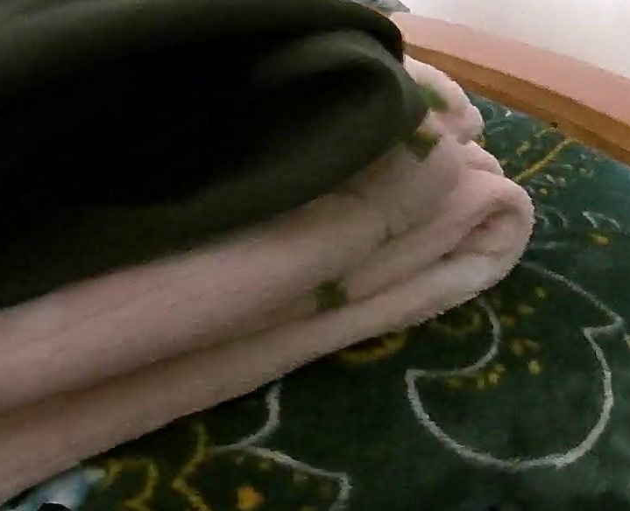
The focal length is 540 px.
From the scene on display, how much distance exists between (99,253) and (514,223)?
14.1 centimetres

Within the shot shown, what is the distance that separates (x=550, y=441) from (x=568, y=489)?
17 mm

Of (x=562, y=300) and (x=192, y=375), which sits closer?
(x=192, y=375)

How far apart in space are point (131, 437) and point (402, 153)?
12.0 cm

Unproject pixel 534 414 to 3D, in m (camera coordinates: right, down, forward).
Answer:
(0.070, 0.047, 0.154)

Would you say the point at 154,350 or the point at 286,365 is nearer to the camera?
the point at 154,350

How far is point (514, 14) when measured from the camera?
64.29 inches

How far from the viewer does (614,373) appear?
164mm

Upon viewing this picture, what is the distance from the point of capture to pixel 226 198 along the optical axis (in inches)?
5.40

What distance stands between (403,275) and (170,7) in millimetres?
109

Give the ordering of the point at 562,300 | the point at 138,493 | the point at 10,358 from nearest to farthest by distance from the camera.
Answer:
1. the point at 10,358
2. the point at 138,493
3. the point at 562,300

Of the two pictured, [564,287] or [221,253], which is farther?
[564,287]

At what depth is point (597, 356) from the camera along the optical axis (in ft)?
0.56

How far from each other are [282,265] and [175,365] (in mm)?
44

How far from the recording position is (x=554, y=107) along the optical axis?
33.2 centimetres

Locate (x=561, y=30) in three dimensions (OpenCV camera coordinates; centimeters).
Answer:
(78.4, -75.8, 149.9)

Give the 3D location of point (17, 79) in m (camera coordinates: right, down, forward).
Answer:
(-0.067, -0.044, 0.107)

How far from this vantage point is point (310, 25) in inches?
5.32

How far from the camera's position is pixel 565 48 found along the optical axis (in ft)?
4.99

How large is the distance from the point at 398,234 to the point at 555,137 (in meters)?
0.20

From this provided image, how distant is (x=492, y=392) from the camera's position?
0.536 feet

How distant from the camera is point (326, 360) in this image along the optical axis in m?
0.18

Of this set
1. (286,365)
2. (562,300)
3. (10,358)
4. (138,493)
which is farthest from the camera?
(562,300)
